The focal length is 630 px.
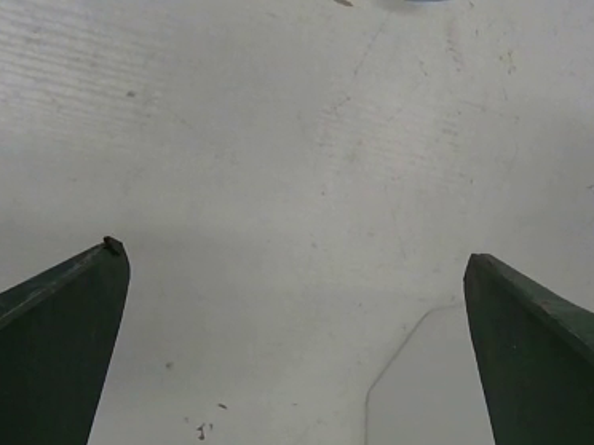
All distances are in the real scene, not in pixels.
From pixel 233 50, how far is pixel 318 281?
0.132 m

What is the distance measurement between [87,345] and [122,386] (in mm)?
191

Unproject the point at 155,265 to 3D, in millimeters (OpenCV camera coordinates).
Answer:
(-68, 21, 306)

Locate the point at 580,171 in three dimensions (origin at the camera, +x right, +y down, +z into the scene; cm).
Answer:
(19.9, -3.6, 43.2)

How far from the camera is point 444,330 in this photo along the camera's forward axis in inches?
14.79

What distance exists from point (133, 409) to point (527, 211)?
0.273 metres

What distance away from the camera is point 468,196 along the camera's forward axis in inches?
15.31

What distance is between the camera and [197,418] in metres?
0.328

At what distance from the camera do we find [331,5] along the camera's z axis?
32.7 cm

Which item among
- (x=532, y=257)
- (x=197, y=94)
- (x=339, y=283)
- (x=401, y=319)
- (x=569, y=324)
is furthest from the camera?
(x=532, y=257)

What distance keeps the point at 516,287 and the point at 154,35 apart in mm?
226

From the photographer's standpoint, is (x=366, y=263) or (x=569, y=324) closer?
(x=569, y=324)

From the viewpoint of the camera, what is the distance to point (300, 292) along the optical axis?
34.5cm

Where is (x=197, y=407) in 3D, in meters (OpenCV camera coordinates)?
(-0.051, 0.095, 0.327)

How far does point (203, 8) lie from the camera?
11.69 inches

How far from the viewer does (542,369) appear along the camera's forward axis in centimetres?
9.9

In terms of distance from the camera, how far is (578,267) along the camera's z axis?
44.5 cm

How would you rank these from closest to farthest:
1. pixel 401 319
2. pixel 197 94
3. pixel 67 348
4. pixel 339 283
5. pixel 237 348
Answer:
1. pixel 67 348
2. pixel 197 94
3. pixel 237 348
4. pixel 339 283
5. pixel 401 319

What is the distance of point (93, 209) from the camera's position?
0.289m

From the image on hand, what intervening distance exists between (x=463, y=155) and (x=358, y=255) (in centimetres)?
9.4

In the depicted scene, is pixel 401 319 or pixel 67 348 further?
pixel 401 319

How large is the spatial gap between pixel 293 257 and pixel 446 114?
0.420 feet

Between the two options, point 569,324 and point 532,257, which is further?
point 532,257
